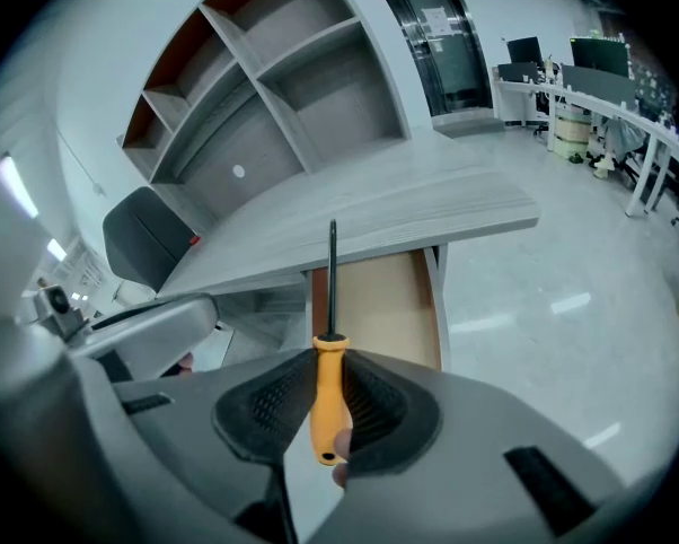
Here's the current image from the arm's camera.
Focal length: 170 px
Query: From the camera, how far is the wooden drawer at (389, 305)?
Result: 26.1 cm.
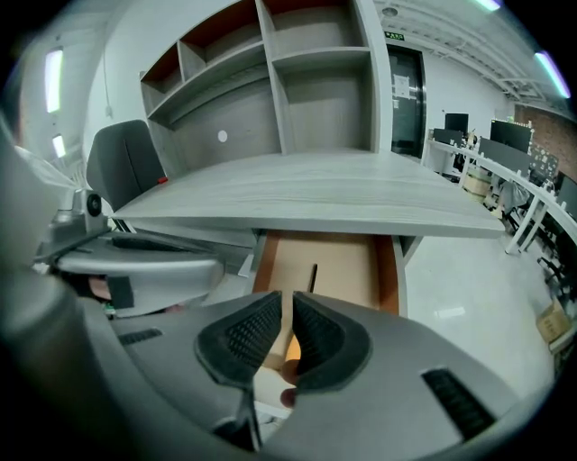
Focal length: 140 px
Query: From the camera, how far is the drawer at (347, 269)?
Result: 19.4 cm.
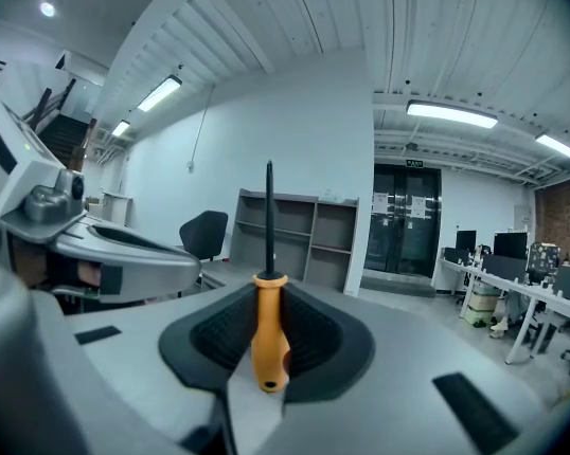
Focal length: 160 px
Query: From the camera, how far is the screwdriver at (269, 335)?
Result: 10.7 cm.
